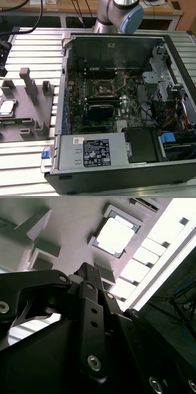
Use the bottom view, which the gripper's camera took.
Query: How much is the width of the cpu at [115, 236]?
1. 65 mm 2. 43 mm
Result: 2
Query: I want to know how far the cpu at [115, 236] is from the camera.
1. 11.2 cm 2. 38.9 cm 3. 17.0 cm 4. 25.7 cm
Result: 4
